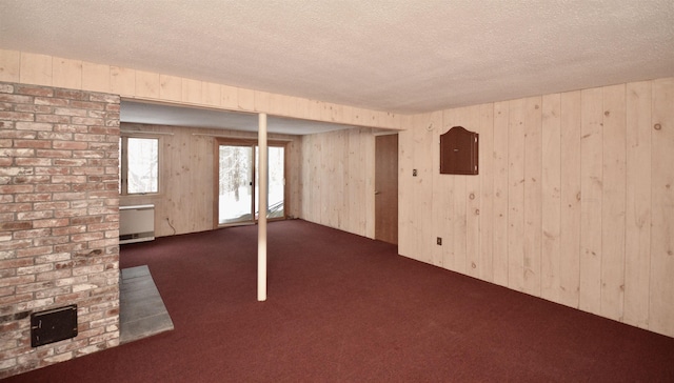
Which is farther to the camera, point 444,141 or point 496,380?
point 444,141

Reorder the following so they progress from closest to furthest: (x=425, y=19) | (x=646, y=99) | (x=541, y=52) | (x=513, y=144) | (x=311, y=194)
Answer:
1. (x=425, y=19)
2. (x=541, y=52)
3. (x=646, y=99)
4. (x=513, y=144)
5. (x=311, y=194)

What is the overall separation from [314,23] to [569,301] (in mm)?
3705

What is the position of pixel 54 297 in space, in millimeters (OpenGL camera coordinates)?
(-2114, -791, -2418)

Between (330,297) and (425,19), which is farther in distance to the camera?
(330,297)

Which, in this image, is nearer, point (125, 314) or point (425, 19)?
point (425, 19)

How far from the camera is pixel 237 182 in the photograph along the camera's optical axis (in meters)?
7.86

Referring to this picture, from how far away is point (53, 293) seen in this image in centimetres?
241

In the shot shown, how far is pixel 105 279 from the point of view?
261 cm

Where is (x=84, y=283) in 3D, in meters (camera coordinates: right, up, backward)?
(-1.97, -0.72, -2.53)

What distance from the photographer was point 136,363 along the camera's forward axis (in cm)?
241

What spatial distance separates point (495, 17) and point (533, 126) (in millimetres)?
2370

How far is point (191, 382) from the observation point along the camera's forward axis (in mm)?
2186

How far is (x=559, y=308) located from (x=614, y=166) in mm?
1524

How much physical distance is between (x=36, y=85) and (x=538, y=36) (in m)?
3.41

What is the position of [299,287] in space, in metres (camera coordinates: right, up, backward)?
(-0.45, -1.17, -3.91)

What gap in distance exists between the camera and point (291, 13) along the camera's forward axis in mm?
1675

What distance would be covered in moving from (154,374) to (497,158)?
4086 millimetres

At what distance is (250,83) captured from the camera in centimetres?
312

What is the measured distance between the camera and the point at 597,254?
322 centimetres

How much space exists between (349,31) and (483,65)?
1.26m

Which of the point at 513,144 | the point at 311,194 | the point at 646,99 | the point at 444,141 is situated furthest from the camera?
the point at 311,194

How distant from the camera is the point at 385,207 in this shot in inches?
249
